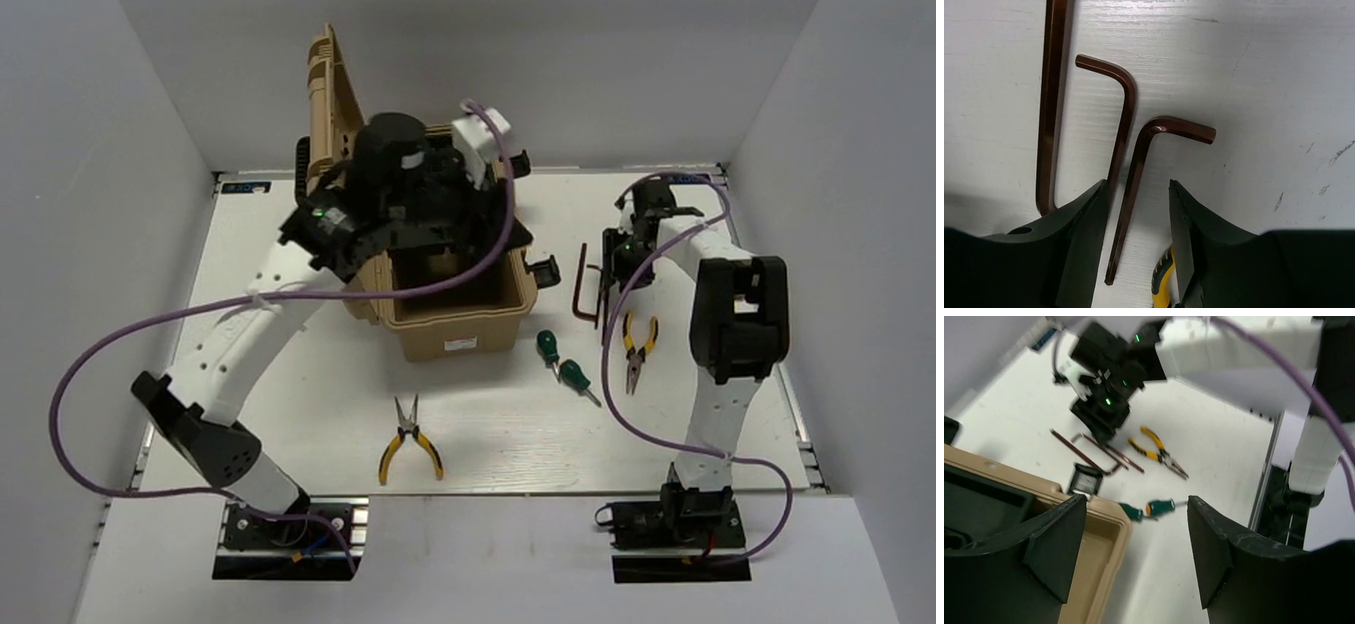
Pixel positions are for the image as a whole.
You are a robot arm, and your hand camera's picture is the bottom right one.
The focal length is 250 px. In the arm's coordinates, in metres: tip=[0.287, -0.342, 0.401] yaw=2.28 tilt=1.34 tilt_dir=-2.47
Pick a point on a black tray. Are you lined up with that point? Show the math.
Black tray: at (983, 508)
Spot straight below the gripper: (1117, 553)
Error right in the picture ≈ -0.203 m
Error up in the picture ≈ 0.064 m
Picture right, in the arm's axes = (cos(yaw), sin(yaw)) = (cos(2.28), sin(2.28)) = (-0.651, 0.759)
Picture up, in the arm's axes = (-sin(yaw), cos(yaw)) = (-0.759, -0.651)
Move = error right * picture right + error up * picture up = -0.203 * (-0.651, 0.759) + 0.064 * (-0.759, -0.651) = (0.084, -0.196) m
Goal = tip + move = (0.287, -0.342) + (0.084, -0.196) = (0.371, -0.538) m
Distance to move = sqrt(0.084^2 + (-0.196)^2) = 0.213 m
Lined up (within 0.02 m)? 0.213 >= 0.02, so no
